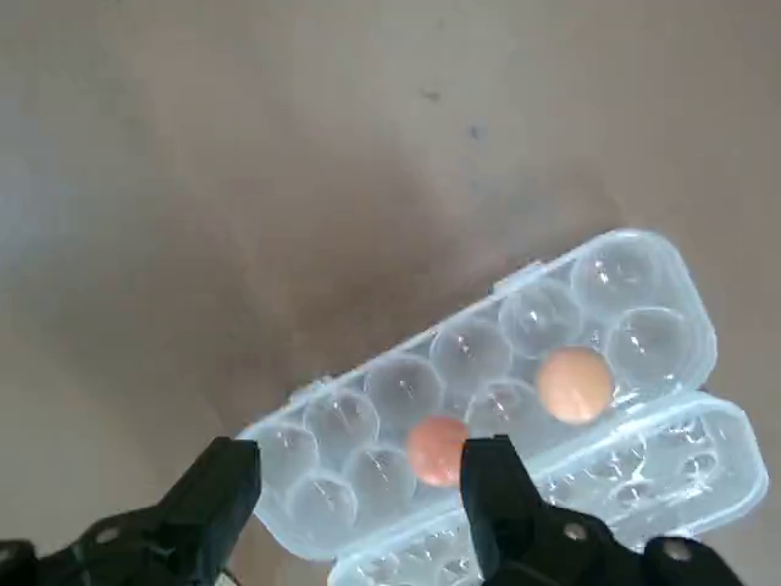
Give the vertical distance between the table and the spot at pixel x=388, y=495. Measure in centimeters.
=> It's 2.0 cm up.
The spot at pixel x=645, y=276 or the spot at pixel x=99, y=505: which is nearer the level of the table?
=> It's the spot at pixel x=99, y=505.
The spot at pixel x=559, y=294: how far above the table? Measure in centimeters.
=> Its height is 2.1 cm.
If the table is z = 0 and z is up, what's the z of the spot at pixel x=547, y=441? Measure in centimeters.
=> It's 2.3 cm up.
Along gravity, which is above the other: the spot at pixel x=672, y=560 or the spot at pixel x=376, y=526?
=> It's the spot at pixel x=672, y=560.
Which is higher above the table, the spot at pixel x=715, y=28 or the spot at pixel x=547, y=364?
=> It's the spot at pixel x=547, y=364.
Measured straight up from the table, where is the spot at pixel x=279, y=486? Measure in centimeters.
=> Its height is 2.4 cm.
